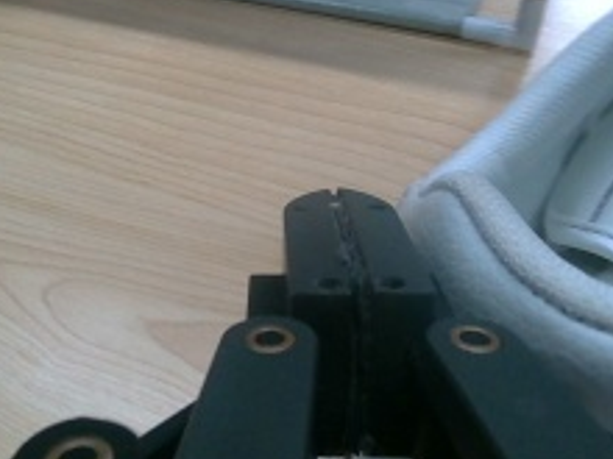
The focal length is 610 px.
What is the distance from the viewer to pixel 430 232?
0.10 m

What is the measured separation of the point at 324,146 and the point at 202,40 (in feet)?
0.35

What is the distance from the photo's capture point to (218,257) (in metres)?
0.22

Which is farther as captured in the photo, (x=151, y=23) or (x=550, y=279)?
(x=151, y=23)

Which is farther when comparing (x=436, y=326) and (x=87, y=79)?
(x=87, y=79)

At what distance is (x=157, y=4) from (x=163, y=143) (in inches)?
4.85

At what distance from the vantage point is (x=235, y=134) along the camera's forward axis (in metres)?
0.26

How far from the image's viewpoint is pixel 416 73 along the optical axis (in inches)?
11.21

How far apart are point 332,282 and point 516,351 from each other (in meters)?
0.03

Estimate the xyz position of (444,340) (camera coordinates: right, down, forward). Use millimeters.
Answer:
(16, 13, 72)

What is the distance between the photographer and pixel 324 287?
83 mm

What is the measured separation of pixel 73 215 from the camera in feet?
0.76

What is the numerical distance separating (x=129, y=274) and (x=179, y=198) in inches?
1.52

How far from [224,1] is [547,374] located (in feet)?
1.04

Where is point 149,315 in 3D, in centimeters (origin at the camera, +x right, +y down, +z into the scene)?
(-5.3, 2.9, 20.2)

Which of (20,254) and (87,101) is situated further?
(87,101)

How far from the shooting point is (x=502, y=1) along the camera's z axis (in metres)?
0.32

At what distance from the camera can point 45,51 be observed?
312mm

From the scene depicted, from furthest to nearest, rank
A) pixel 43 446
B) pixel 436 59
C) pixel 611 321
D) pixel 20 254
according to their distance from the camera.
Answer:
1. pixel 436 59
2. pixel 20 254
3. pixel 611 321
4. pixel 43 446

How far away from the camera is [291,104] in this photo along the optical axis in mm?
274

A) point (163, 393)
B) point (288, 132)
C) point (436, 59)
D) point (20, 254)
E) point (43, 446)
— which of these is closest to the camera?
point (43, 446)

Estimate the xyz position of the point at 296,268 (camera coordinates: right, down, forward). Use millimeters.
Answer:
(-1, 6, 87)
